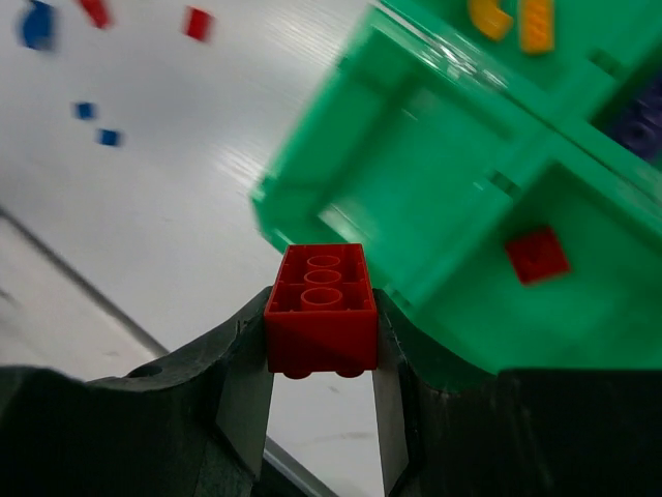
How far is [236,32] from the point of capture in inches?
14.02

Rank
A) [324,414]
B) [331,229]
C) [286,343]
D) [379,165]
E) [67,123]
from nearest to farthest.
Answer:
[286,343] → [379,165] → [331,229] → [324,414] → [67,123]

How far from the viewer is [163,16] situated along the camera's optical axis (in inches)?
15.15

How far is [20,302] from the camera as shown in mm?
543

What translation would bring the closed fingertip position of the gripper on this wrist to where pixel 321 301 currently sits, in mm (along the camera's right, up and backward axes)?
(0, 1, 22)

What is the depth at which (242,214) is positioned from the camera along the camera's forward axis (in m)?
0.38

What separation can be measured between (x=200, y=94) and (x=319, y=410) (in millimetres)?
315

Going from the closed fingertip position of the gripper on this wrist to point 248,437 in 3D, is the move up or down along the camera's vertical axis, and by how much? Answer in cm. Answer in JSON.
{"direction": "down", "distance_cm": 2.7}

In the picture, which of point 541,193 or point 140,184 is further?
point 140,184

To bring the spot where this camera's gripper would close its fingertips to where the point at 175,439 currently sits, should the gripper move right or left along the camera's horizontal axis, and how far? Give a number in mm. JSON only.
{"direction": "left", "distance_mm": 18}

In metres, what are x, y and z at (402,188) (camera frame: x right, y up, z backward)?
(0.049, 0.044, -0.315)

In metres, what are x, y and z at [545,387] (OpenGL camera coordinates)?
(0.017, -0.012, -0.033)

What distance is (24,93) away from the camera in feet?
1.58

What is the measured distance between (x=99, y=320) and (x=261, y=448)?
0.45m

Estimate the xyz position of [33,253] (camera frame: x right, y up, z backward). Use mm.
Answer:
(-389, -9, -510)

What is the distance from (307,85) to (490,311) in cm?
23.1

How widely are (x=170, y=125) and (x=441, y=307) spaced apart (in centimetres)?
30.9

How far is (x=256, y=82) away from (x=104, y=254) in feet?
0.89

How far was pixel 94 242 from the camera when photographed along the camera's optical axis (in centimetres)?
46.7

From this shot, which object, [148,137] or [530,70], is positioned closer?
[530,70]

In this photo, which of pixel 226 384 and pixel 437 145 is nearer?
pixel 226 384

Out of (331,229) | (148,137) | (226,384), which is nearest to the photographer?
(226,384)

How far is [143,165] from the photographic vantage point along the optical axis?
42.1cm

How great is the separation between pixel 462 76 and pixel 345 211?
148mm

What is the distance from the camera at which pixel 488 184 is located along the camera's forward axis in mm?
219

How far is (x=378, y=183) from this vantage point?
32.2 cm

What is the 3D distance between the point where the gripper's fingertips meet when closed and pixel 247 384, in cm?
5.9
